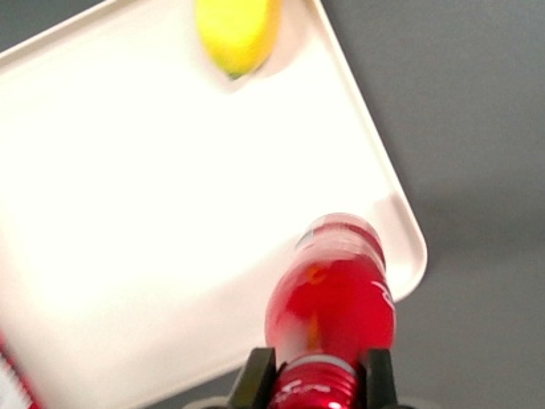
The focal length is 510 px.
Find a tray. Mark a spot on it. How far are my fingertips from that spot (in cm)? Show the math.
Where the fingertips would meet: at (313, 377), depth ≈ 15.5 cm
Tray: at (122, 197), depth ≈ 36.3 cm
Forward = object depth − fingertip depth = 36.3 − 15.5 = 20.8 cm
Right of the fingertips ≈ -14.9 cm
Down from the fingertips ≈ -5.6 cm
Straight-line distance = √(forward² + right² + down²) = √(20.8² + (-14.9)² + (-5.6)²) = 26.2 cm
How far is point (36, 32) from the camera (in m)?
0.347
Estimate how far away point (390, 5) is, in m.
0.344
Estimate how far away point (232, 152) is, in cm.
35.8
